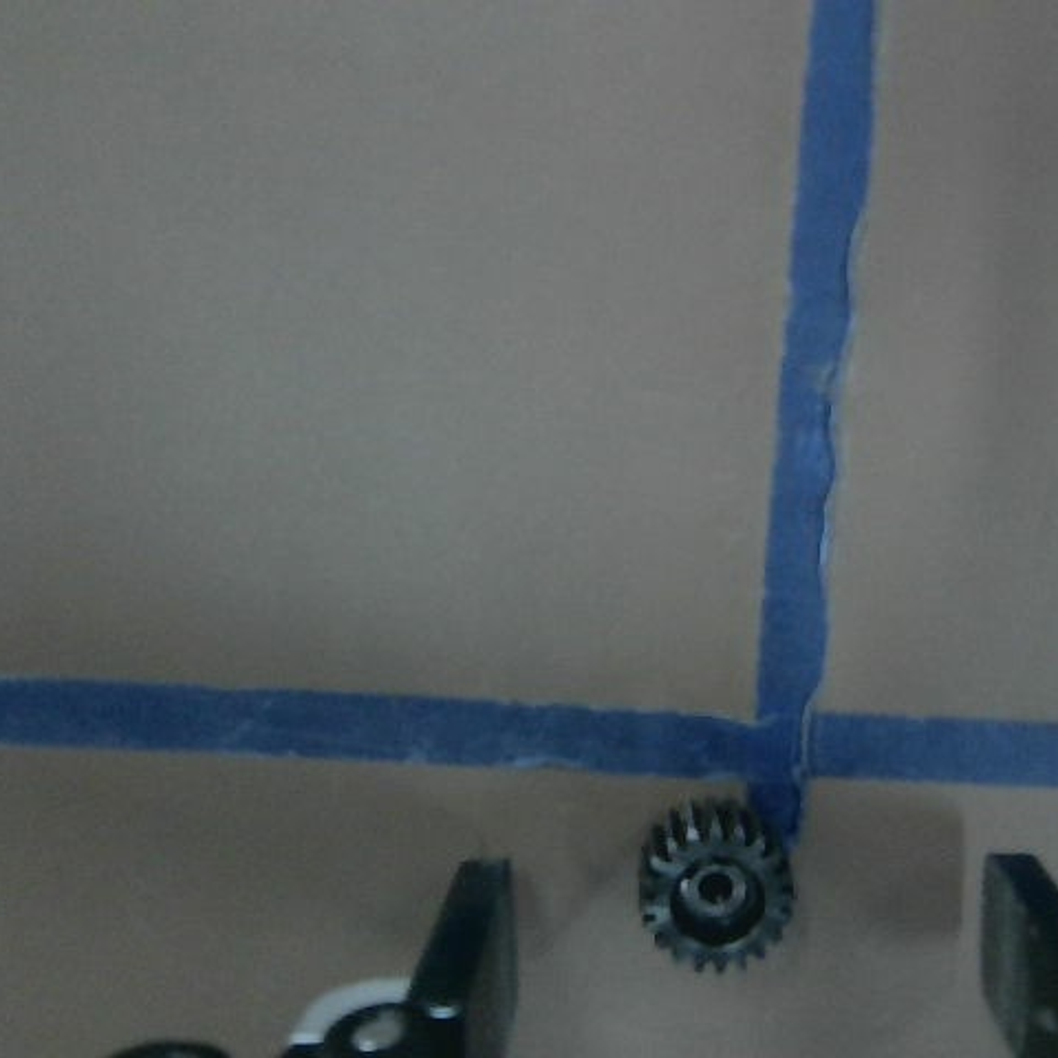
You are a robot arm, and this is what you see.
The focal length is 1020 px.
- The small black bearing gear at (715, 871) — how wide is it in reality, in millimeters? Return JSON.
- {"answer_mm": 22}
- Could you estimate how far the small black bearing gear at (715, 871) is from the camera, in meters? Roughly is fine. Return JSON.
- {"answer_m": 0.15}
